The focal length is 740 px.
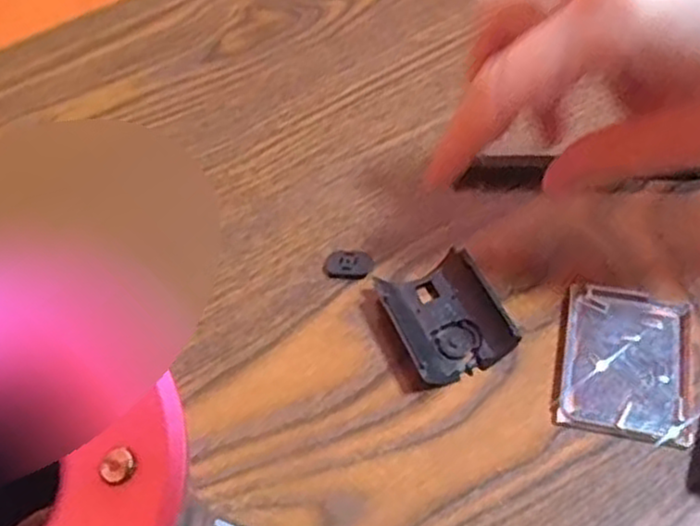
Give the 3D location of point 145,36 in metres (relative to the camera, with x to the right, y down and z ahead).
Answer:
(-0.098, -0.109, 0.358)

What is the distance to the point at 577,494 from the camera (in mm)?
210

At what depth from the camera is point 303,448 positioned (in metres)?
0.225

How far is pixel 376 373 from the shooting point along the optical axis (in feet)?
0.780

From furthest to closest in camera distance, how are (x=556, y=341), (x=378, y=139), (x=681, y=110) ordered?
(x=378, y=139) → (x=556, y=341) → (x=681, y=110)

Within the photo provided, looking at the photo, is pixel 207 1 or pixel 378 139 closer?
pixel 378 139

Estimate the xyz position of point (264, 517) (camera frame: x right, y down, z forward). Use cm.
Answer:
(-2.5, 7.3, 21.3)

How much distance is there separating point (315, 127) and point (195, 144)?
5.0cm

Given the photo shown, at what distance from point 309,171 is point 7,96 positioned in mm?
152

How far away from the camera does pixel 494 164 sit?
0.282 meters

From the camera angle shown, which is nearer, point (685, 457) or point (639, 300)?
point (685, 457)

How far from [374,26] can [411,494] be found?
0.222m

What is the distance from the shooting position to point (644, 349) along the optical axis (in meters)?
0.236

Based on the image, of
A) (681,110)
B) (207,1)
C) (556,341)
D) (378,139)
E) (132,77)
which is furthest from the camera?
(207,1)

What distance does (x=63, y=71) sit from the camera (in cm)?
34.6

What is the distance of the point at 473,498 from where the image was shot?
0.694 ft

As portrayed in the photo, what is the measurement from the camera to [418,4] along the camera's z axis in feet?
1.175

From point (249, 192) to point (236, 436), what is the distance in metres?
0.103

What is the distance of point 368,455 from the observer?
0.222m

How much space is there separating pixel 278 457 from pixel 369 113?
0.153 meters

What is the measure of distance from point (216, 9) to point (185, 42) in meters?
0.028

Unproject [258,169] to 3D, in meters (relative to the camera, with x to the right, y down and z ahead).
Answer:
(-0.037, -0.037, 0.299)

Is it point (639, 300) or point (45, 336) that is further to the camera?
point (639, 300)
